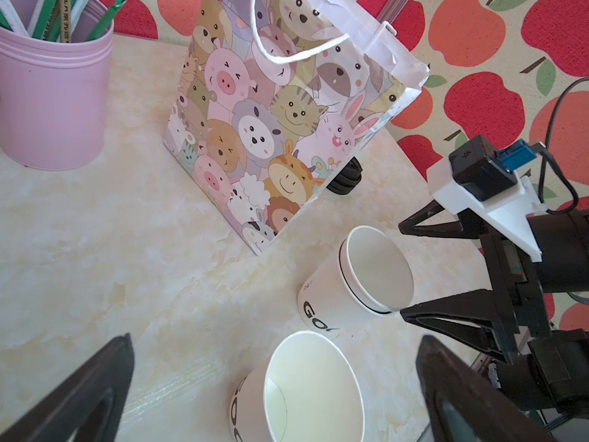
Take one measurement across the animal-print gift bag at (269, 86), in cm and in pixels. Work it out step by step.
True span ≈ 20.8 cm
Edges: (198, 16), (346, 162)
Span in the image = sqrt((346 - 198)^2 + (162 - 16)^2) = 208 px
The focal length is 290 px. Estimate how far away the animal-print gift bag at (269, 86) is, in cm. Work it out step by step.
Depth = focal length * true span / span in the image = 290 * 20.8 / 208 = 29.0 cm
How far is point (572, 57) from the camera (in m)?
0.58
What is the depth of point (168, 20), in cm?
59.5
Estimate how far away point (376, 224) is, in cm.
56.2
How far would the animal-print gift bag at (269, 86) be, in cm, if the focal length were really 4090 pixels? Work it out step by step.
Depth = focal length * true span / span in the image = 4090 * 20.8 / 208 = 409.0 cm
